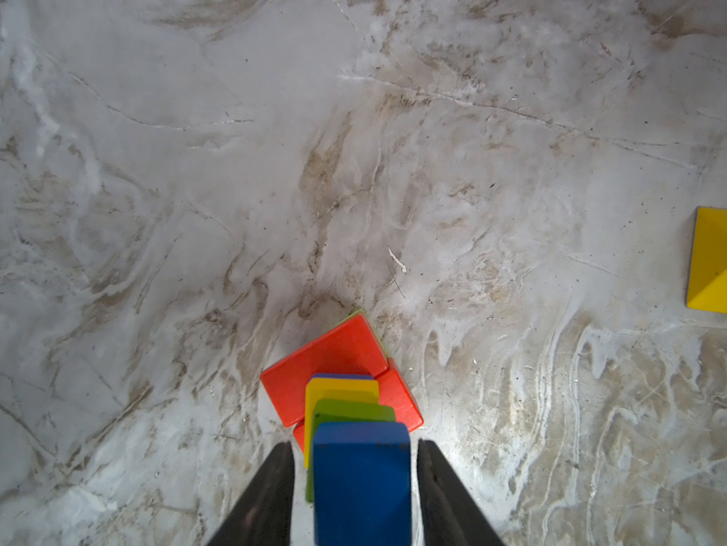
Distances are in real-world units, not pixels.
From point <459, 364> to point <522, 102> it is 159 mm.
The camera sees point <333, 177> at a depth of 202 mm.
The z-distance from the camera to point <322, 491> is 83 mm.
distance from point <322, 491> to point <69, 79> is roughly 291 mm
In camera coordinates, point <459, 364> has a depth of 193 mm.
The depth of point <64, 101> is 212 mm.
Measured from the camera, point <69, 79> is 212 mm away.
